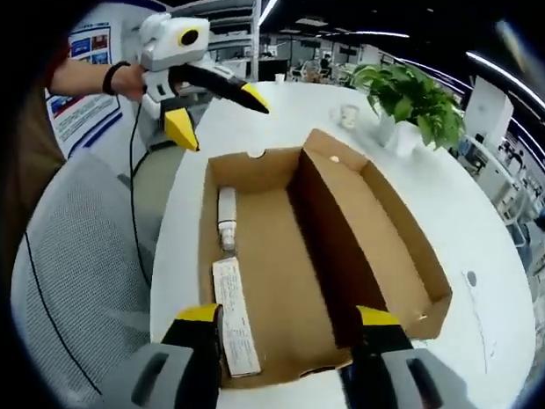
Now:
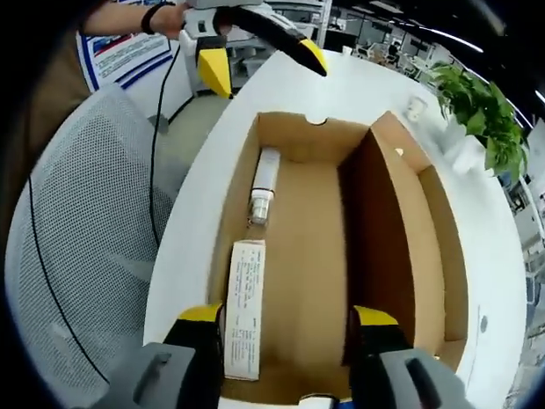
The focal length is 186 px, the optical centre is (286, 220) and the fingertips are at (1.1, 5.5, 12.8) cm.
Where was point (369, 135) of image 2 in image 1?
[303, 154]
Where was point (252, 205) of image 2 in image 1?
[221, 235]
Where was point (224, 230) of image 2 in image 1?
[203, 262]
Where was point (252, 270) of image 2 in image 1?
[231, 281]
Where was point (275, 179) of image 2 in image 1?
[235, 211]
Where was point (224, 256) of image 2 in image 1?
[207, 281]
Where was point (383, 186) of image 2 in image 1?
[324, 195]
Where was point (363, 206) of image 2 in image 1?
[313, 213]
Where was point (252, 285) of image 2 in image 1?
[234, 293]
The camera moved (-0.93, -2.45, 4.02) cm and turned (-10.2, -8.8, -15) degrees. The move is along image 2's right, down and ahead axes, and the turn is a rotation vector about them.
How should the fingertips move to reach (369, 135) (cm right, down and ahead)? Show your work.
Match in image 1: (303, 154)
Lens distortion: too large to triangulate
Depth by eye ≈ 21.1 cm
Right of the camera ≈ 11.0 cm
Down from the camera ≈ -11.4 cm
From the fingertips = (right, down, depth) − fingertips = (11.0, -11.4, 21.1) − (1.1, 5.5, 12.8) = (9.9, -16.9, 8.3) cm
Between the fingers? no
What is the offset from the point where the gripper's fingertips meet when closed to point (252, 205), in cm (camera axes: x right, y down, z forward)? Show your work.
Match in image 1: (221, 235)
Lens distortion: small
Corrected for the turn = (221, 235) rotated by (10.2, 8.8, 15) degrees = (254, 189)
Shift in y = 189 − 205 = -16 px
Pixels from centre = 189 − 220 = -31 px
Depth = (focal length × move down − pixels from centre × move ahead) / shift = (186 × (-2.45) − (-31) × 4.02) / (-16) = (-455.7 − (-124.62)) / (-16) = -331.08 / (-16) = 20.7 cm
Right of the camera = (x − centre x) × depth / focal length = (252 − 286) × 20.7 / 186 = -3.8 cm
Down from the camera = (y − centre y) × depth / focal length = (205 − 220) × 20.7 / 186 = -1.7 cm
From the fingertips = (right, down, depth) − fingertips = (-3.8, -1.7, 20.7) − (1.1, 5.5, 12.8) = (-4.9, -7.2, 7.9) cm
Between the fingers? no
